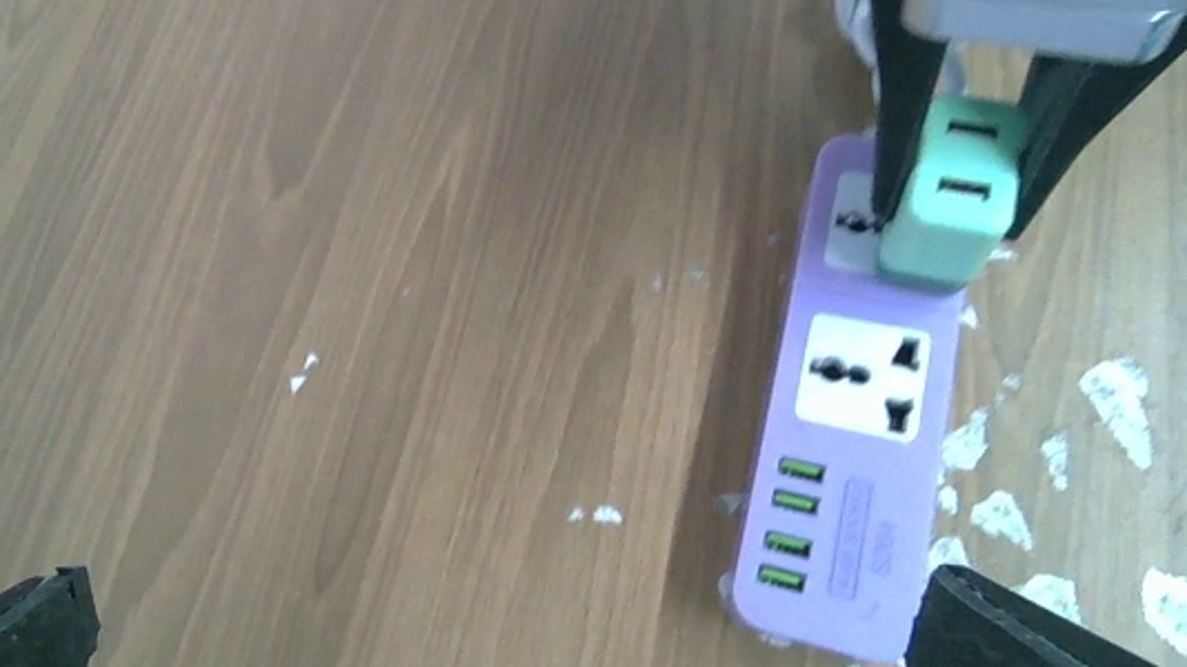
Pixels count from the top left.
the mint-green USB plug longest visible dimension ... 2.1in
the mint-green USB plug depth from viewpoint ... 8.7in
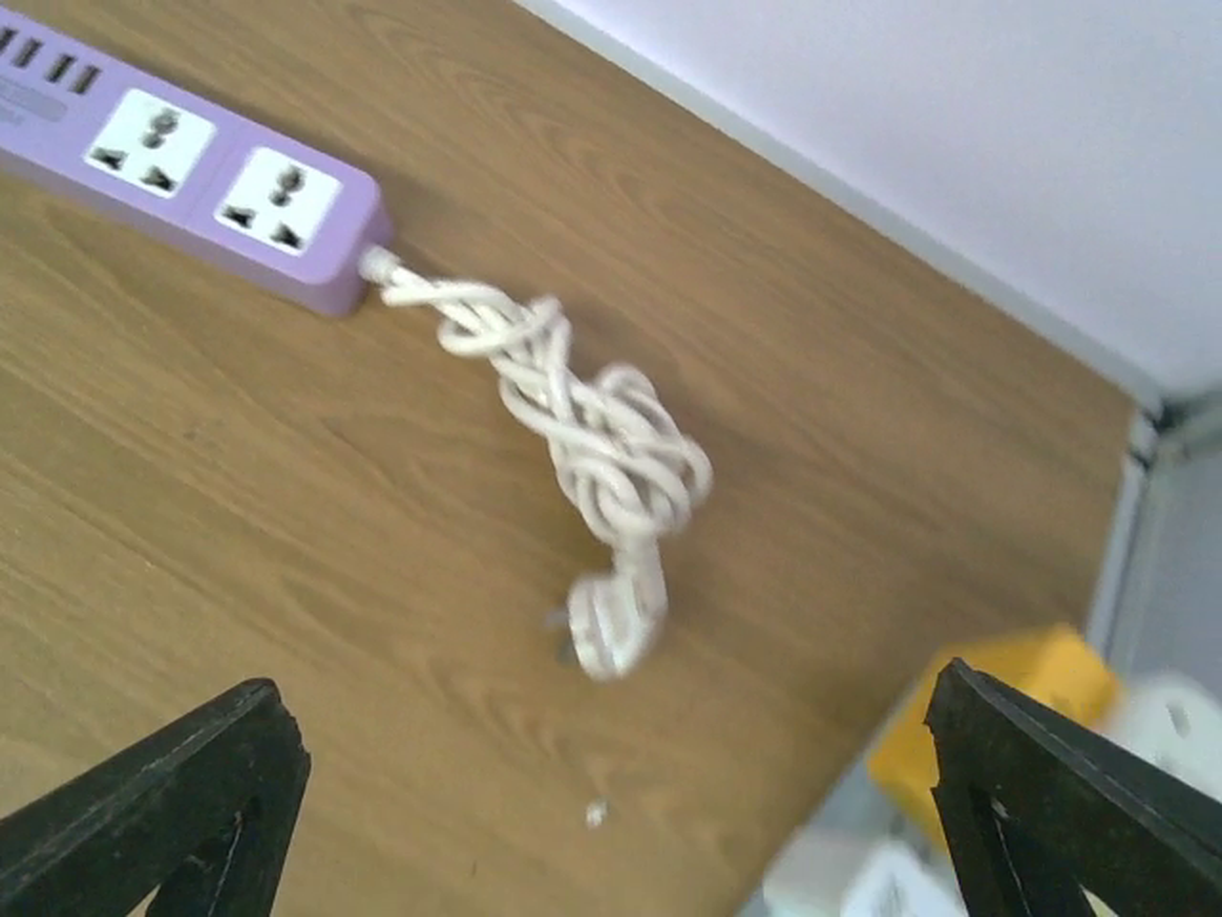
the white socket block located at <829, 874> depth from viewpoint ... 8.3in
